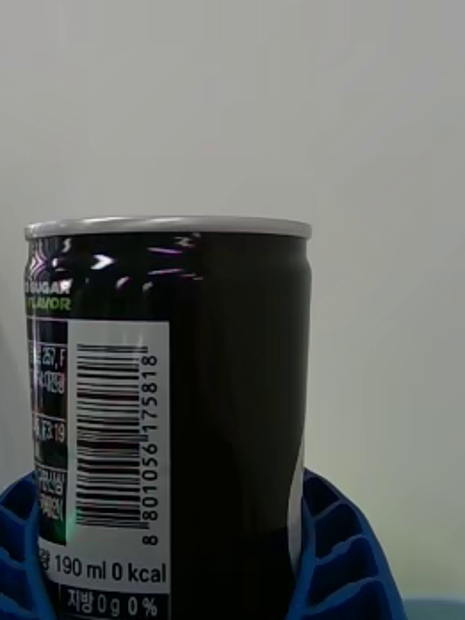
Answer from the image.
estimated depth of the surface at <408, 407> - 54 centimetres
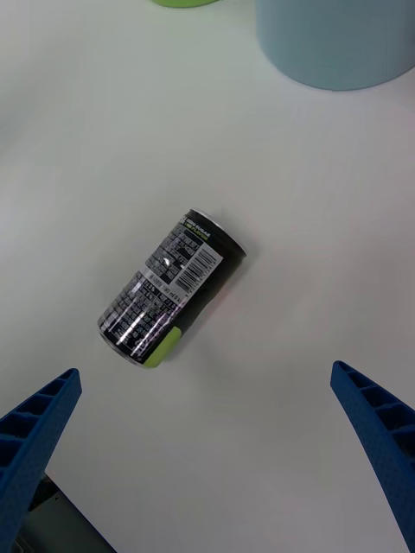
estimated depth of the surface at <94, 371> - 27 centimetres
